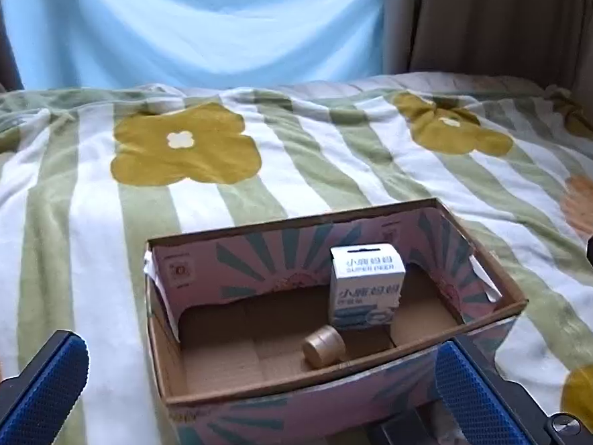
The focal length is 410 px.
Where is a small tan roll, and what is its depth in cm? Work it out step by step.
Location: (323, 348)
Edge pixels: (304, 357), (341, 338)
Size in pixels = sqrt((341 - 304)**2 + (357 - 338)**2) = 42 px
True size ~ 3.9 cm
Depth = focal length * true size / size in pixels = 410 * 3.9 / 42 = 38.1 cm
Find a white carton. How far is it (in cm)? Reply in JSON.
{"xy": [368, 272], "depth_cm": 36.5}
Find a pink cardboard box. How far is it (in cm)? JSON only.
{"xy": [234, 300], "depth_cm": 43.5}
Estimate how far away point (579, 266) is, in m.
0.48
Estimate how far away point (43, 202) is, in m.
0.49
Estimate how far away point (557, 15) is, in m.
1.01
